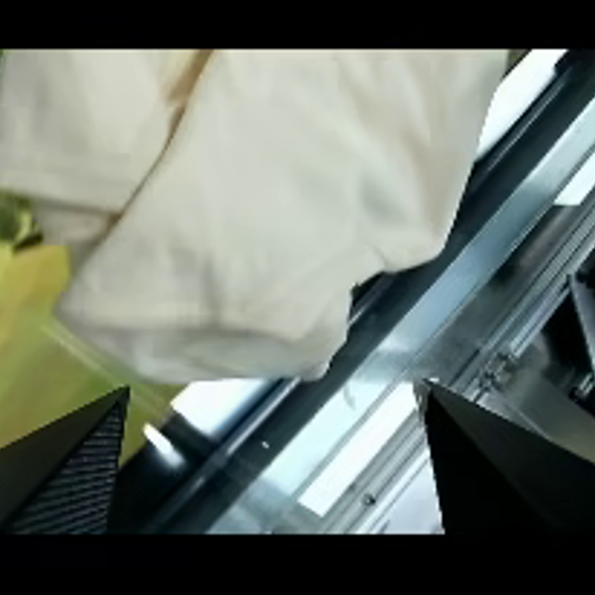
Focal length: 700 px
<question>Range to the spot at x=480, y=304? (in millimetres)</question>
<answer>535 mm.</answer>
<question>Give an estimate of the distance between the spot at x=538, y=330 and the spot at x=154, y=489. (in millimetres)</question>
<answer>333 mm.</answer>
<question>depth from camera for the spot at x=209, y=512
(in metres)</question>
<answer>0.408 m.</answer>
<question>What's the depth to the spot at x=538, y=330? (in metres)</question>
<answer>0.561 m.</answer>
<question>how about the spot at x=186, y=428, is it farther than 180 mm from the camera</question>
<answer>Yes.</answer>
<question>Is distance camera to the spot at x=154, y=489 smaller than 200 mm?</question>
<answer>No.</answer>
